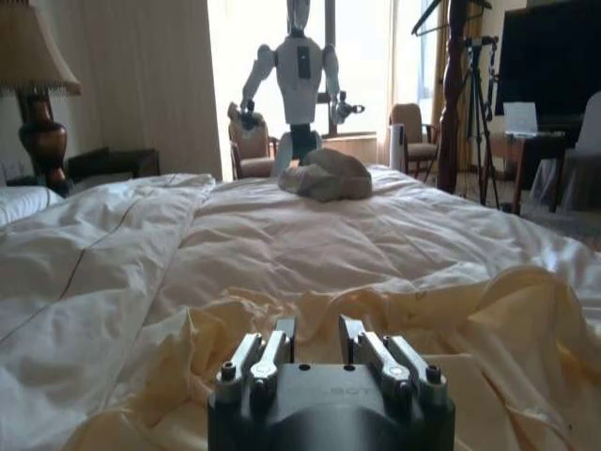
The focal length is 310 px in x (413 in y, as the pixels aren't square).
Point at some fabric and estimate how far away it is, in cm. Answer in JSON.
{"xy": [331, 176], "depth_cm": 129.1}
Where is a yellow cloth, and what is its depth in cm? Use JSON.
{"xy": [514, 347], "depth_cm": 42.4}
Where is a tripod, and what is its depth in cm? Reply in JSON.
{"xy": [476, 84], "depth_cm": 258.0}
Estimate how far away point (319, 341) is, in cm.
49.1
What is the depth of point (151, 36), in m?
3.048
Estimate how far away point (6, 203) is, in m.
1.106
